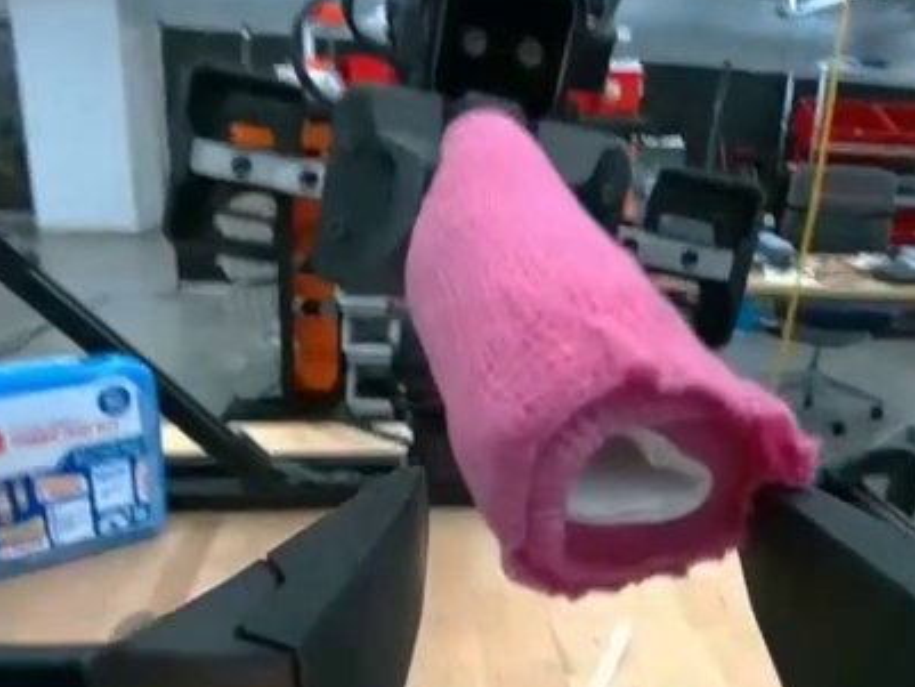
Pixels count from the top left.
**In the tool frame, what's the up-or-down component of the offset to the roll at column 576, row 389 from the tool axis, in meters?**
0.023 metres up

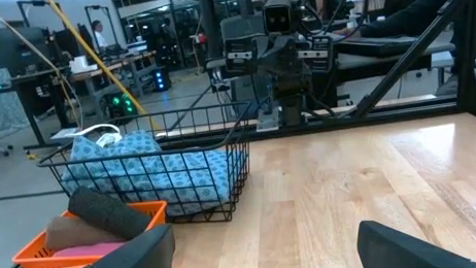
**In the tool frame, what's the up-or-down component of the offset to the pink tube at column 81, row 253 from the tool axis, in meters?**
0.163 metres down

